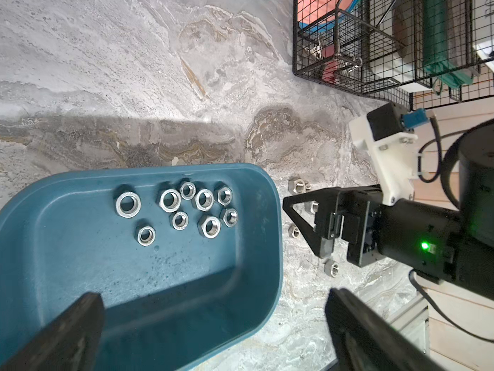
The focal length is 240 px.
**What is the Euclidean distance from the gripper fingertips to the teal storage box at pixel (x=189, y=292)? Use a full sentence.**
The teal storage box at pixel (x=189, y=292) lies roughly 0.198 m from the fingertips.

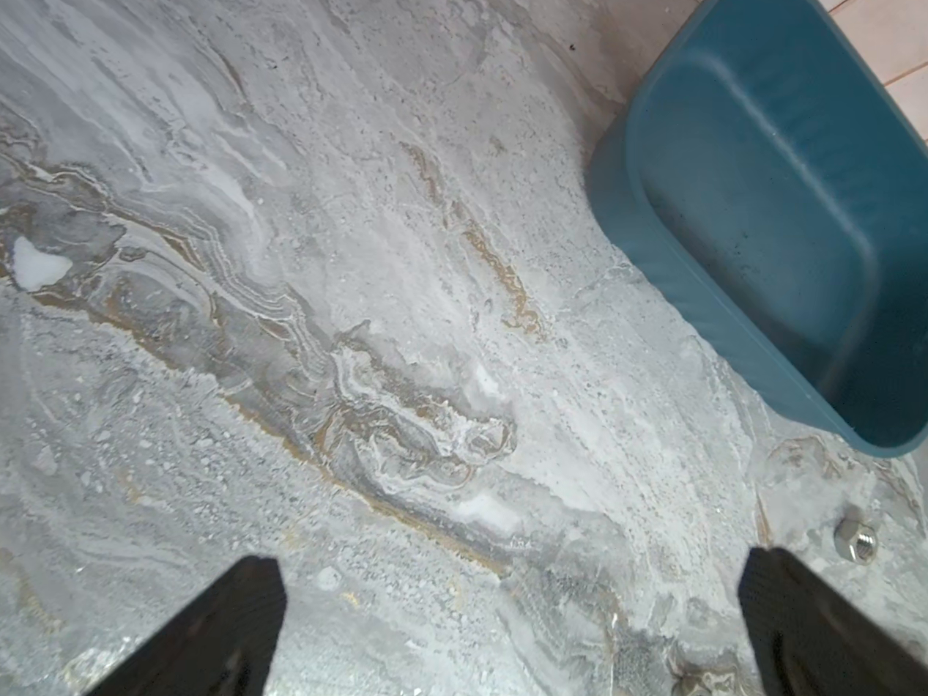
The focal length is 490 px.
**What is the Euclidean distance from the gripper fingertips to the hex nut at pixel (x=855, y=537)? Use a full sentence.**
The hex nut at pixel (x=855, y=537) lies roughly 0.333 m from the fingertips.

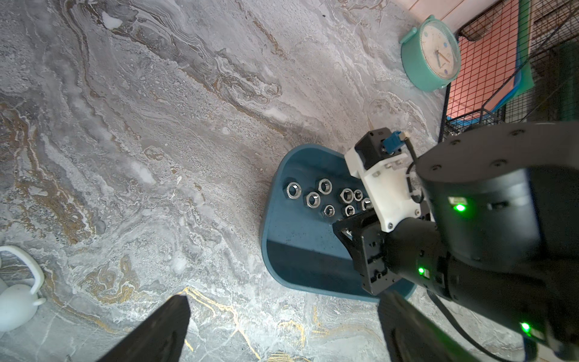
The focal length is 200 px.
**What is the Euclidean distance from the gripper fingertips to the nut at pixel (x=346, y=195)? Use a full sentence.**
The nut at pixel (x=346, y=195) lies roughly 0.264 m from the fingertips.

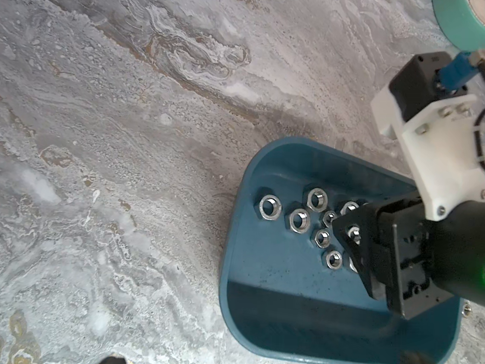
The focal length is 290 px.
**What is the Euclidean distance from the gripper fingertips to the nut at pixel (x=268, y=207)? Use a full sentence.**
The nut at pixel (x=268, y=207) lies roughly 0.197 m from the fingertips.

